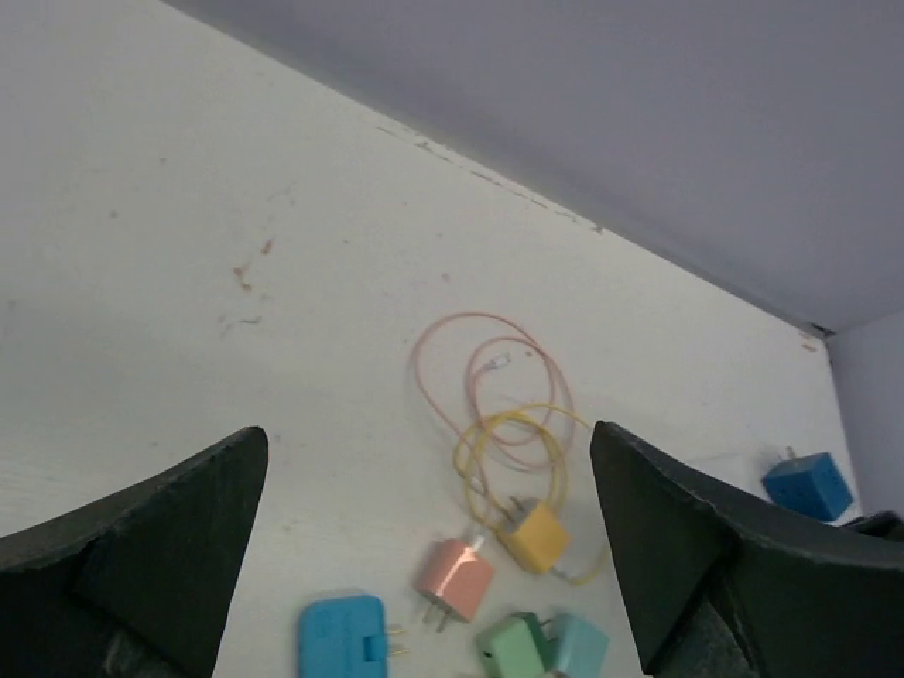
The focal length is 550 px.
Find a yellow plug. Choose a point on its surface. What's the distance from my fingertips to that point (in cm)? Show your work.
Where the fingertips would meet: at (430, 434), depth ~ 14.8 cm
Yellow plug: at (534, 537), depth ~ 42.6 cm
Forward = object depth - fingertip depth = 42.6 - 14.8 = 27.8 cm
Right of the fingertips ~ 6.5 cm
Down from the fingertips ~ 12.6 cm
Distance = sqrt(forward**2 + right**2 + down**2) = sqrt(27.8**2 + 6.5**2 + 12.6**2) = 31.2 cm
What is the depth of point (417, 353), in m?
0.47
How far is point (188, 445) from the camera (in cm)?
36.0
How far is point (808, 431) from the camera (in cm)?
71.7
